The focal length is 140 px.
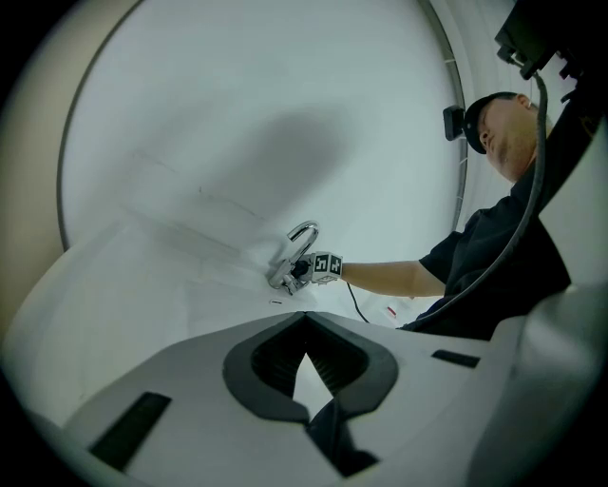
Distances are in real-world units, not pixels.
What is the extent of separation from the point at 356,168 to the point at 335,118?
0.189 meters

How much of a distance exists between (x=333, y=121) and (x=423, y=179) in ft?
2.498

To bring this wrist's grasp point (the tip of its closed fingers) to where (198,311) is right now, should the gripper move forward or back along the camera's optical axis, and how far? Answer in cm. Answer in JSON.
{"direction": "forward", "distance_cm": 17.1}

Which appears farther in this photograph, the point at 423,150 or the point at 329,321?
the point at 423,150

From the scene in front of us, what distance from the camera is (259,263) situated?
0.485m

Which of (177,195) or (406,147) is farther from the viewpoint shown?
(406,147)

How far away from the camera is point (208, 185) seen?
304mm

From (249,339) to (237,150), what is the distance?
38.4cm

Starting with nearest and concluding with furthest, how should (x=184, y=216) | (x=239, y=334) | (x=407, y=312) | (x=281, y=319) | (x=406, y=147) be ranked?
(x=239, y=334) → (x=281, y=319) → (x=184, y=216) → (x=406, y=147) → (x=407, y=312)

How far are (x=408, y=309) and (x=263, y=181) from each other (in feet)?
3.865

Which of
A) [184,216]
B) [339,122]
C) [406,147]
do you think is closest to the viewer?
[184,216]

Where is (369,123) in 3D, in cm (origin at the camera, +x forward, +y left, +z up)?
(39.8, -23.1, 42.6)

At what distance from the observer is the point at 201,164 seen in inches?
10.76

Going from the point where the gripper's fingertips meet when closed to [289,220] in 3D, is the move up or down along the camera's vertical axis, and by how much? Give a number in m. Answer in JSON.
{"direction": "up", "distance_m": 0.126}

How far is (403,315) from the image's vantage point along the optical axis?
85.1 centimetres

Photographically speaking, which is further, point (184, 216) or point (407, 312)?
point (407, 312)

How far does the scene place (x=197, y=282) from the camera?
0.297 metres

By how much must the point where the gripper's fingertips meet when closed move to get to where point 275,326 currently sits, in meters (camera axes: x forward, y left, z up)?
(-0.026, 0.026, -0.001)

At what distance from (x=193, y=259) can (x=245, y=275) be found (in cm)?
16.4

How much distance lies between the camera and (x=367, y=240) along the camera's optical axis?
70.7 centimetres

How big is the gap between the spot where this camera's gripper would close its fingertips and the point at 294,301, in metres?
0.446

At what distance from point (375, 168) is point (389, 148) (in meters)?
0.123

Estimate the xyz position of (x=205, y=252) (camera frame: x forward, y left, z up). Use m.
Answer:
(0.361, 0.280, -0.028)

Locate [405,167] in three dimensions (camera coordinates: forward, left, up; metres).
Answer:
(0.586, -0.508, 0.376)

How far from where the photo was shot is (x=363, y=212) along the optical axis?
59.6 cm

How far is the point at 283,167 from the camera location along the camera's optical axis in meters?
0.369

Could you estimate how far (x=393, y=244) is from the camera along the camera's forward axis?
889mm
